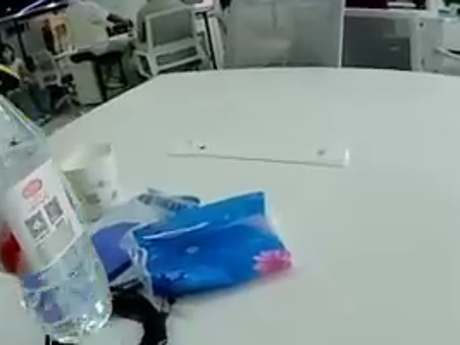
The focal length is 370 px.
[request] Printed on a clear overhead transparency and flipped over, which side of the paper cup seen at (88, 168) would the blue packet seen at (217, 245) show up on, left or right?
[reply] left
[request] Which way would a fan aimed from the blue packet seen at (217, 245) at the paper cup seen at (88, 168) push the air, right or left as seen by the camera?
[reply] left
